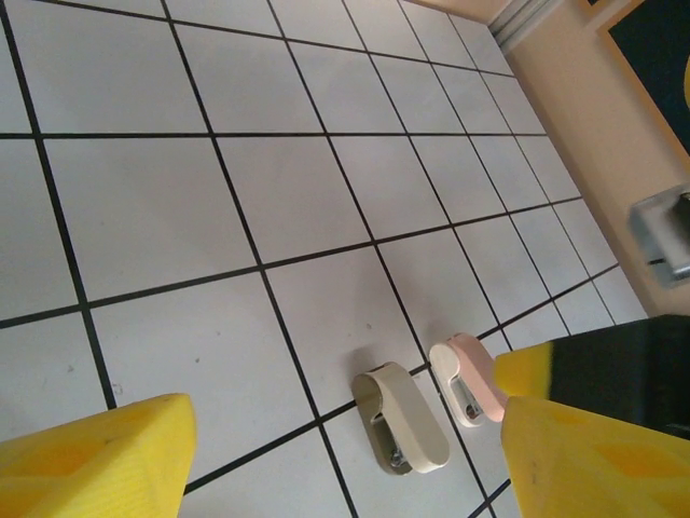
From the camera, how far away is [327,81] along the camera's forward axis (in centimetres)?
38.1

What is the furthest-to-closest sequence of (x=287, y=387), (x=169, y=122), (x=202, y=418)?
(x=169, y=122)
(x=287, y=387)
(x=202, y=418)

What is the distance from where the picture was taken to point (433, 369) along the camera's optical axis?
313 millimetres

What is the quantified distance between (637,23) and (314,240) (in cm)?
55.9

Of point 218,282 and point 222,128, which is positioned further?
point 222,128

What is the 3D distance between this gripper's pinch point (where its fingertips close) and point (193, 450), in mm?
36

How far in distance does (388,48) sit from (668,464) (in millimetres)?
473

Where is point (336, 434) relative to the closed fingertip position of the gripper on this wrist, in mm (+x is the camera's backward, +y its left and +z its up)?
(-161, 5, -69)

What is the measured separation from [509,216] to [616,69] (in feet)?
1.024

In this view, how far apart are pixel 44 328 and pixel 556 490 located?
0.217 m

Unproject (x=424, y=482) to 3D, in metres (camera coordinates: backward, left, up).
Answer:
(-0.273, -0.052, -0.142)

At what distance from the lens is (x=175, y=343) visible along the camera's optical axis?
22.6 cm

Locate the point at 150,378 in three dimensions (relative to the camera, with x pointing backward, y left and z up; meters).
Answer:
(-0.213, 0.097, -0.059)

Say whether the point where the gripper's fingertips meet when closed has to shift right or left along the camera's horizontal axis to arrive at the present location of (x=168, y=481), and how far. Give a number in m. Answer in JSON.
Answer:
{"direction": "left", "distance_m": 0.035}

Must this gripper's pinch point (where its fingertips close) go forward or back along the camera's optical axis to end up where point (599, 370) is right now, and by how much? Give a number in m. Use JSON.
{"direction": "forward", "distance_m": 0.081}

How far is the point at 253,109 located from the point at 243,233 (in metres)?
0.107

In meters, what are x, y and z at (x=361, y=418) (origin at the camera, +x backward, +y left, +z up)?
(-0.266, -0.012, -0.098)

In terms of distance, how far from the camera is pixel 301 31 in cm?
38.9

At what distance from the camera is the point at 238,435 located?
22.5 cm

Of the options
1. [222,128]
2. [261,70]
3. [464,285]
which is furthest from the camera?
[464,285]

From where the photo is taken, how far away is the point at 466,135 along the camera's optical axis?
47.3 cm

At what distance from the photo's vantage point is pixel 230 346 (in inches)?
9.49

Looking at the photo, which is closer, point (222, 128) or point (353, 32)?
point (222, 128)

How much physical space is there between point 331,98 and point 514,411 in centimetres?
33.8

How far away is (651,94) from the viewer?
0.552m

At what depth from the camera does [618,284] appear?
53.2cm
